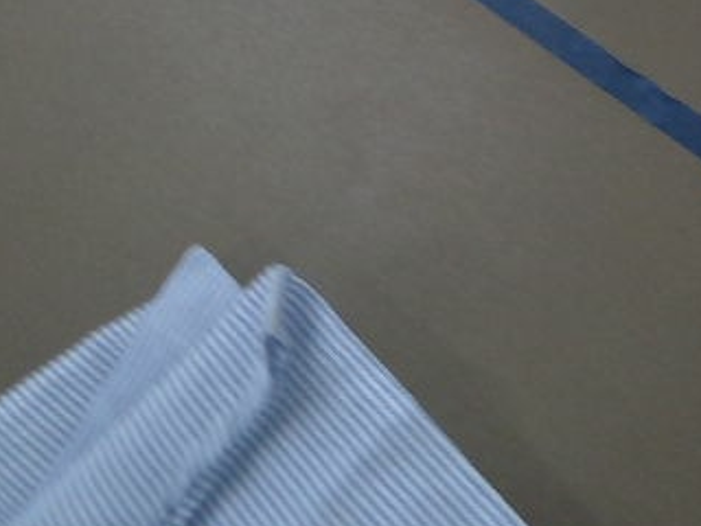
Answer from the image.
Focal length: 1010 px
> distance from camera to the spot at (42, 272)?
Its depth is about 30.0 cm.
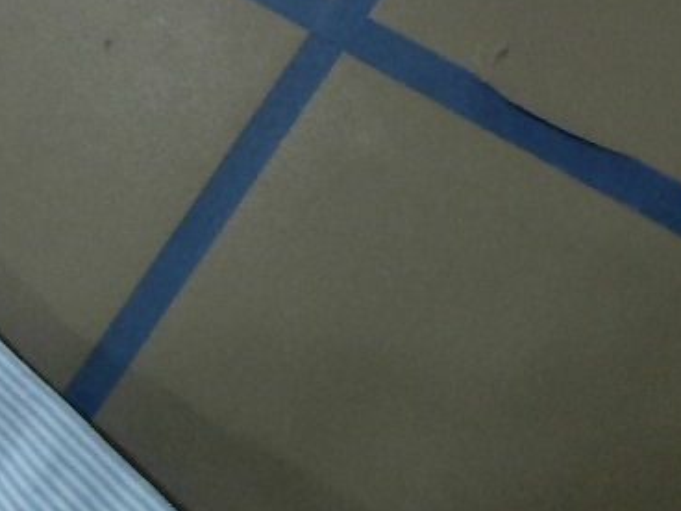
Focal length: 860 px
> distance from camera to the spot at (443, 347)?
Its depth is about 18.3 cm.
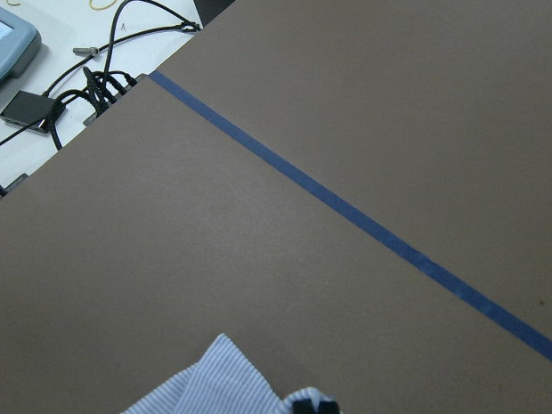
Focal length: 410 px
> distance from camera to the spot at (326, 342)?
Its depth is about 24.3 cm.
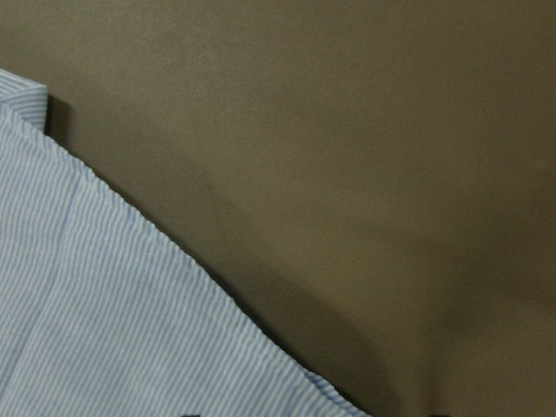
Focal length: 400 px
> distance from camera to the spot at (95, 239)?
Its depth is about 17.5 cm.
